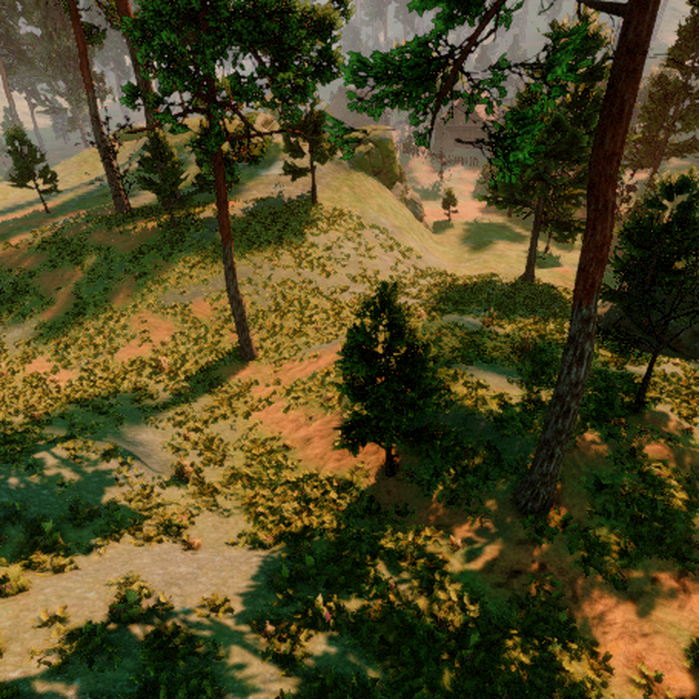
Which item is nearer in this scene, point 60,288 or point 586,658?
point 586,658

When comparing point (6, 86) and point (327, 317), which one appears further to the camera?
point (6, 86)

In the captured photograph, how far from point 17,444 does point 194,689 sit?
1118 centimetres

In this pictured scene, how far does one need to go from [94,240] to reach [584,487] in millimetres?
30436

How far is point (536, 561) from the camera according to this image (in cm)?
1148

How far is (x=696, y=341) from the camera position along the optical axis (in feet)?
81.5

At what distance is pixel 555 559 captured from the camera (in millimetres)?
11532

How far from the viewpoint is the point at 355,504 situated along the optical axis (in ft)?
45.2

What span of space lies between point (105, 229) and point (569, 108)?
30.4 meters

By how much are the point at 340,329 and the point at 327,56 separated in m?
12.4

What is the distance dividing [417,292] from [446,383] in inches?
636

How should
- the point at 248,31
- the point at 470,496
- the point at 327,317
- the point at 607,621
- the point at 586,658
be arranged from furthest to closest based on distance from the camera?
1. the point at 327,317
2. the point at 248,31
3. the point at 470,496
4. the point at 607,621
5. the point at 586,658

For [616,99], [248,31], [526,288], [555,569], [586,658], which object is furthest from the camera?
[526,288]

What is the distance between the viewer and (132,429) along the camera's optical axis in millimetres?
17811

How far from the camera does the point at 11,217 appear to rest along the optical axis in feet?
124

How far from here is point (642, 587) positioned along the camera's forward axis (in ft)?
36.2

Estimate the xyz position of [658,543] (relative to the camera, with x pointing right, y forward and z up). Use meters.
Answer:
(7.10, 11.89, -4.49)

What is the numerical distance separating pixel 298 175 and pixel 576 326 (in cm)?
2928

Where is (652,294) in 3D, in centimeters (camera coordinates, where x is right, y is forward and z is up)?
(1539, 2643, 281)

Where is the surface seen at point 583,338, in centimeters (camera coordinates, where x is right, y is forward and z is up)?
(438, 965, 20)

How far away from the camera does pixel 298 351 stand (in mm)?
24298

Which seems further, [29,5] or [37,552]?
[29,5]

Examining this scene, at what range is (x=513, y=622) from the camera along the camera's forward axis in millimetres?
10080
